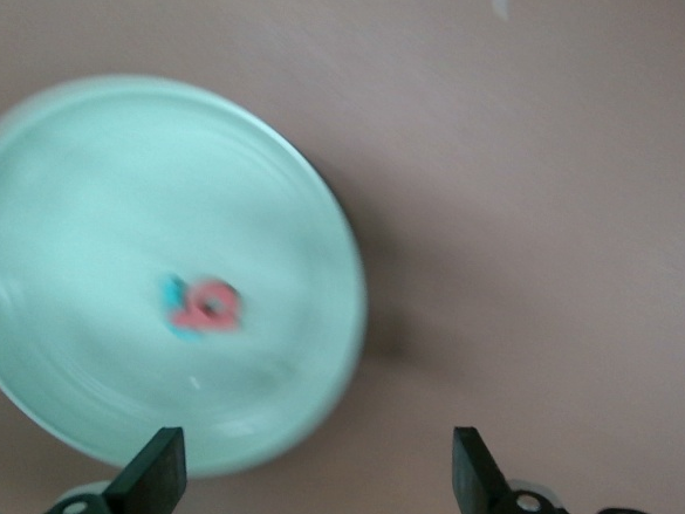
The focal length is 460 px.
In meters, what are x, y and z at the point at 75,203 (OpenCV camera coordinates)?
(-0.133, -0.027, 0.227)

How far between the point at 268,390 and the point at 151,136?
0.142m

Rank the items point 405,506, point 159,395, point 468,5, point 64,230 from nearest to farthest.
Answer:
point 468,5 → point 64,230 → point 159,395 → point 405,506

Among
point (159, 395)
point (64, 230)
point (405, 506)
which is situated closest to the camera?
point (64, 230)

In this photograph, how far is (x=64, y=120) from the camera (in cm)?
20.9

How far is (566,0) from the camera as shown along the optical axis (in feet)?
0.681

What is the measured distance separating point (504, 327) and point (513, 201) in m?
0.069

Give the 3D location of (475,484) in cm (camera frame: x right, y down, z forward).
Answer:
(3.6, 6.1, 12.0)

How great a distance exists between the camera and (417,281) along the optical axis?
242 mm

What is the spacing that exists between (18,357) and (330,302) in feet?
0.550

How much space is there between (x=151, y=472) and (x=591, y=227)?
225 mm

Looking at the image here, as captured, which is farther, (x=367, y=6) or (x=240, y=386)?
(x=240, y=386)

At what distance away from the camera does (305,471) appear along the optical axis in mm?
273

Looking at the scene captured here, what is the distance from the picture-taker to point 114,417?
0.248m

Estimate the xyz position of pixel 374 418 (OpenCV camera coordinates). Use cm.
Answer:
(1.9, 9.5, 26.3)

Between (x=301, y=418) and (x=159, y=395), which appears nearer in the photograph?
(x=301, y=418)

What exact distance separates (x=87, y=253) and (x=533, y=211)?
0.756ft

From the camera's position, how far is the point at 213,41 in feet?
0.704

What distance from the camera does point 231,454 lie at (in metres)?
0.239

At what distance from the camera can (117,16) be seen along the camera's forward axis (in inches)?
8.37

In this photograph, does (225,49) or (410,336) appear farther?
(410,336)

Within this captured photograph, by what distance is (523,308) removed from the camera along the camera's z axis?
0.804 feet

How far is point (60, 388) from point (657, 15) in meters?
0.351
